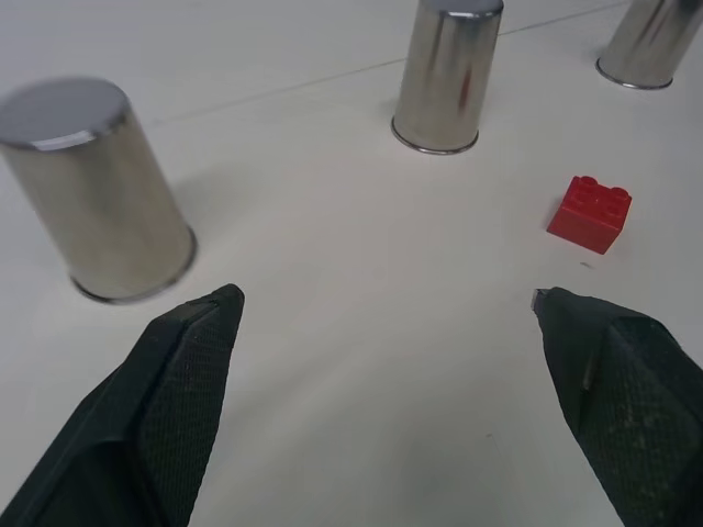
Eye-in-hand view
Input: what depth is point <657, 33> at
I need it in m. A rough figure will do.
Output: Roughly 0.33 m
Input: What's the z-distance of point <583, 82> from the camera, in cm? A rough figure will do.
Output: Roughly 35 cm
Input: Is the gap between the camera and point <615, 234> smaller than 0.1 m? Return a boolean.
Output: False
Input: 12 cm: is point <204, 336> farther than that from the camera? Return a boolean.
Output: False
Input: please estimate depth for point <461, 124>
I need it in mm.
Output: Roughly 277 mm
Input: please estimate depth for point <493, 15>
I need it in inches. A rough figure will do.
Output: Roughly 9 in
